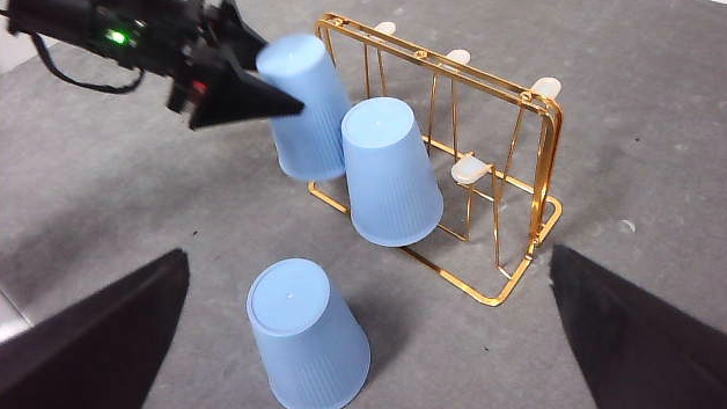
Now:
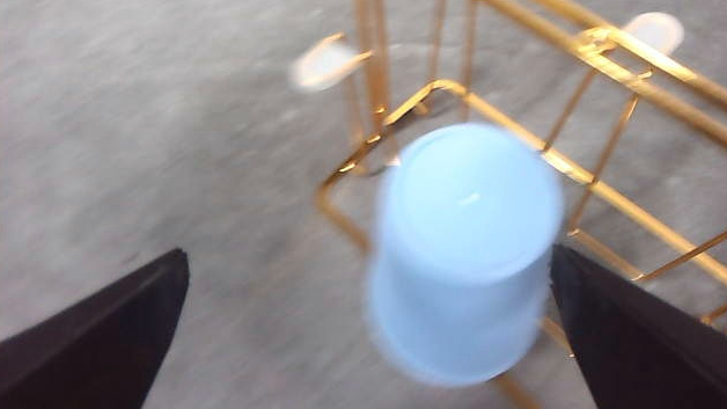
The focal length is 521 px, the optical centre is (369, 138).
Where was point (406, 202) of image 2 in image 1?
[349, 127]
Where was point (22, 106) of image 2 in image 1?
[108, 161]
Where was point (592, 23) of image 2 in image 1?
[417, 49]
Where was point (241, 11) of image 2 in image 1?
hidden
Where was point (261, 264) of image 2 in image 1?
[275, 226]
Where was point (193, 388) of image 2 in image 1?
[240, 293]
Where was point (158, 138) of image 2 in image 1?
[202, 168]
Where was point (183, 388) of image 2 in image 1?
[234, 294]
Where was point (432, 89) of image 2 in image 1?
hidden
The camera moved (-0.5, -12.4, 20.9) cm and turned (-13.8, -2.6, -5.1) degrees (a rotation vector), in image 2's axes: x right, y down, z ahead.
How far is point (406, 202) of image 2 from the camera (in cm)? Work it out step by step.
Same point in image 1: (349, 127)
Lens distortion: small
Without the rotation = (349, 127) rotated by (13.8, 2.6, 5.1) degrees = (379, -2)
Disparity in y = -2 - 202 = -204 px
Pixels from centre = -2 - 138 = -140 px
Depth = (focal length · move down - pixels from centre · move ahead) / disparity = (521 · (-12.4) - (-140) · 20.9) / (-204) = (-6460.4 - (-2926)) / (-204) = -3534.4 / (-204) = 17.3 cm
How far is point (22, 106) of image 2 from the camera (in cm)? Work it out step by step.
Same point in image 1: (108, 161)
Lens distortion: small
Without the rotation = (108, 161) rotated by (13.8, 2.6, 5.1) degrees = (136, 13)
Disparity in x = 136 - 22 = 114 px
Pixels from centre = 136 - 369 = -233 px
Depth = (focal length · move right - pixels from centre · move ahead) / disparity = (521 · (-0.5) - (-233) · 20.9) / 114 = (-260.5 - (-4869.7)) / 114 = 4609.2 / 114 = 40.4 cm
